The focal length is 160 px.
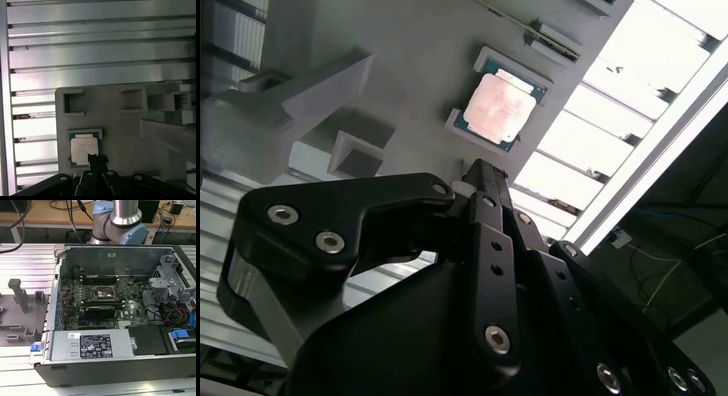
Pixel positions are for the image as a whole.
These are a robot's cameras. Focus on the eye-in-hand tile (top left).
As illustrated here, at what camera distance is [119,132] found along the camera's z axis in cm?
27.6

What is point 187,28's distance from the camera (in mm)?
308

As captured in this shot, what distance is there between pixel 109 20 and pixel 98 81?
0.371 ft

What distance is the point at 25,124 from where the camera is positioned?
0.875 feet

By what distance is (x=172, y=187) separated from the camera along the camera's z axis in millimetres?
100

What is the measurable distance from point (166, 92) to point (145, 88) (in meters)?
0.066

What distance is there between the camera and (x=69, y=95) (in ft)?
0.878

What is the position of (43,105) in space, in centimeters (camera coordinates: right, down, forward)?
(-9.4, 1.3, 27.2)

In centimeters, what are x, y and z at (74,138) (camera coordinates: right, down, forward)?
(-3.8, 6.4, 25.5)

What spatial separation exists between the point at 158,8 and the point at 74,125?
10.17 inches

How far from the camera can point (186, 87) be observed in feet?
0.983

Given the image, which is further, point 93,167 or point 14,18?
point 14,18

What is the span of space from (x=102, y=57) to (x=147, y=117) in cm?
13.1

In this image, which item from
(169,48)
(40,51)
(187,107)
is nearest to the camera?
(187,107)

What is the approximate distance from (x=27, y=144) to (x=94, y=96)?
0.459 feet

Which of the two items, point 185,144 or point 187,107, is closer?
point 185,144

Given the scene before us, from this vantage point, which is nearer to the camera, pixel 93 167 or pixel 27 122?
pixel 93 167

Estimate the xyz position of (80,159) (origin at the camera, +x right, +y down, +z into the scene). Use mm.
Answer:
(-28, 97, 253)

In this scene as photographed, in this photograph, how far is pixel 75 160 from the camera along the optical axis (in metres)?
0.252

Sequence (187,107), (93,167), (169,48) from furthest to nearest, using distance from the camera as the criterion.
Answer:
(169,48) → (187,107) → (93,167)

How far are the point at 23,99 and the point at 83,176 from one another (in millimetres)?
207

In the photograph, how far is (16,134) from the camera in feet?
0.868

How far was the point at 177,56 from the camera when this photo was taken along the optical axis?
0.300 metres
